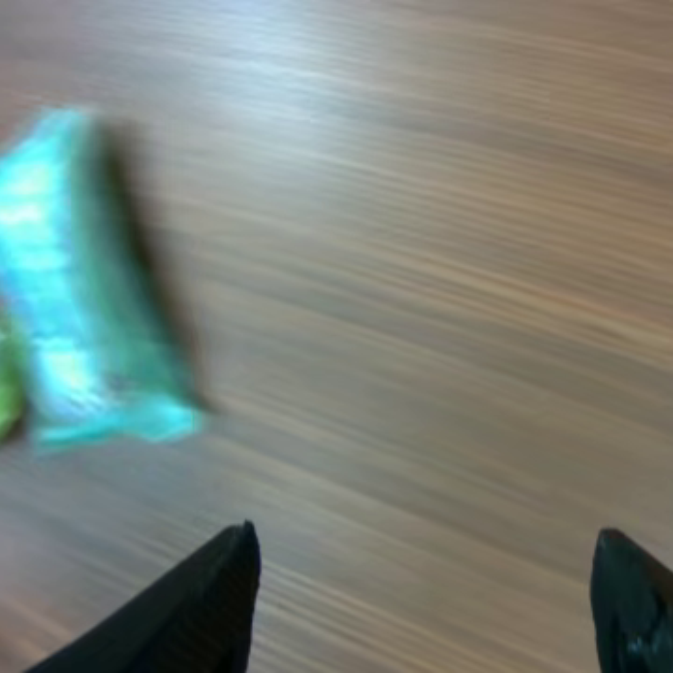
how far do the fingers have to go forward to get to the teal packet seen at <32, 217>
Answer in a sentence.

The forward offset of the teal packet seen at <32, 217> from the gripper's fingertips along the approach axis is 13.8 cm.

Do I correct left or right to get aligned with the teal packet seen at <32, 217>? Answer in a sentence.

Relative to my fingers, the teal packet seen at <32, 217> is on my left.

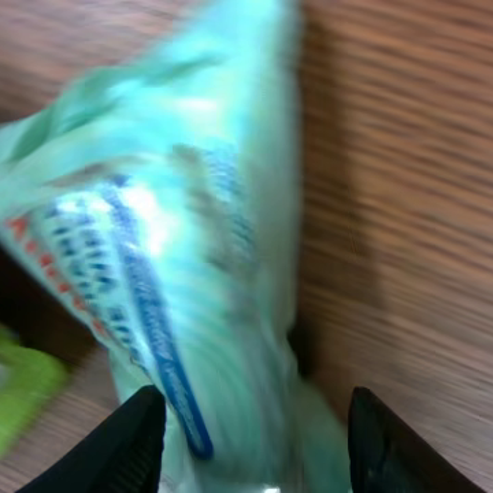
how far do the fingers have to go forward to get to the teal packet seen at <130, 189>
Answer in a sentence.

The forward offset of the teal packet seen at <130, 189> from the gripper's fingertips along the approach axis is 1.2 cm.

Do I correct left or right to get aligned with the teal packet seen at <130, 189>? Answer in a sentence.

Relative to my fingers, the teal packet seen at <130, 189> is on my left.

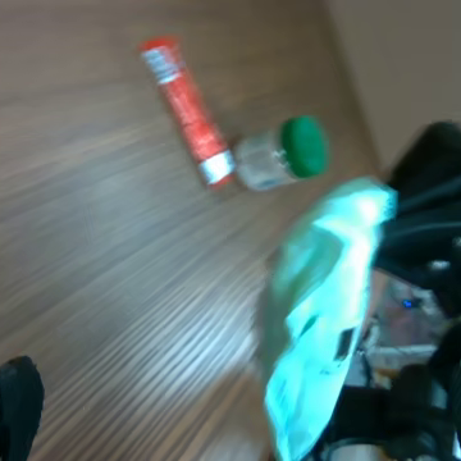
how far do the fingers have to go forward to get to the barcode seen at <163, 65>
Answer in a sentence.

The forward offset of the barcode seen at <163, 65> from the gripper's fingertips along the approach axis is 35.5 cm.

Do I correct left or right to get aligned with the barcode seen at <163, 65>? Answer in a sentence.

Relative to my fingers, the barcode seen at <163, 65> is on my left.

